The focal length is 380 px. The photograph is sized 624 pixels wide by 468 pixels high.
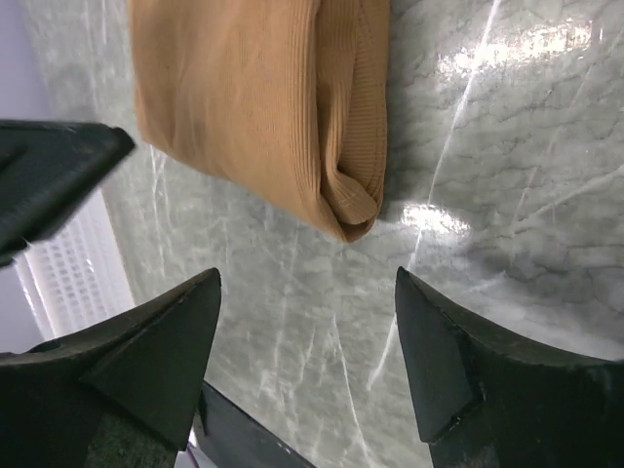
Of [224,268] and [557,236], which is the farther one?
[224,268]

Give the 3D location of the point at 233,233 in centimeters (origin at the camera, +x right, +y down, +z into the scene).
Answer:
(-6.5, 0.1, 29.1)

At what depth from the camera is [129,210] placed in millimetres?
453

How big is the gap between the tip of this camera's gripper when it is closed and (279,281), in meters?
0.118

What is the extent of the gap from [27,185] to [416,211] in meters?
0.176

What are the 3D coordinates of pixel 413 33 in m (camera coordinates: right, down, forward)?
(0.036, -0.077, 0.147)

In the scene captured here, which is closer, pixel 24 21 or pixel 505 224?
pixel 505 224

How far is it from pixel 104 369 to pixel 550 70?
0.145 m

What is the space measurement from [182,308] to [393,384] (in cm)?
14.4

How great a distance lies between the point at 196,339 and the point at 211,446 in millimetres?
431

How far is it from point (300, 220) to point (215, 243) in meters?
0.115

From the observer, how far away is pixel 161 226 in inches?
15.52

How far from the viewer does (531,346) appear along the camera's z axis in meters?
0.076

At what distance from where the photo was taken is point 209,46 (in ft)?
0.607

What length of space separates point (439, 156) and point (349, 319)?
4.34 inches

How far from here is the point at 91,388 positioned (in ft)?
0.218

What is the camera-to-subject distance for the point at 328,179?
15.3cm

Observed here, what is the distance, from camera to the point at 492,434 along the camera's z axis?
0.215 ft

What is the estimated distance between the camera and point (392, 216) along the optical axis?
0.180 m

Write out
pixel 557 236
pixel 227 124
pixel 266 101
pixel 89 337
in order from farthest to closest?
pixel 227 124
pixel 266 101
pixel 557 236
pixel 89 337

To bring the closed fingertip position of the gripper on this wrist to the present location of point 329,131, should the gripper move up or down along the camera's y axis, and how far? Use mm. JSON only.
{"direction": "up", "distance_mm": 57}

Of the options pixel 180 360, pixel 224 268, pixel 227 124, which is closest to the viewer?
pixel 180 360

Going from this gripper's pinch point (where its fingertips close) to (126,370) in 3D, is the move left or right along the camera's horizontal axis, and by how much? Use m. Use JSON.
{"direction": "left", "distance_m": 0.035}

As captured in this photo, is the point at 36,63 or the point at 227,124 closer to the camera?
the point at 227,124

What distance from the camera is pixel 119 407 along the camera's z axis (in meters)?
0.076

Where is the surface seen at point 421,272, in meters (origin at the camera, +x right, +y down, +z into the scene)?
(0.047, 0.019, 0.177)

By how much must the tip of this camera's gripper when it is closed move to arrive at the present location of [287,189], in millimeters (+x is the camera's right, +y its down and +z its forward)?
(-9, -37, 19)
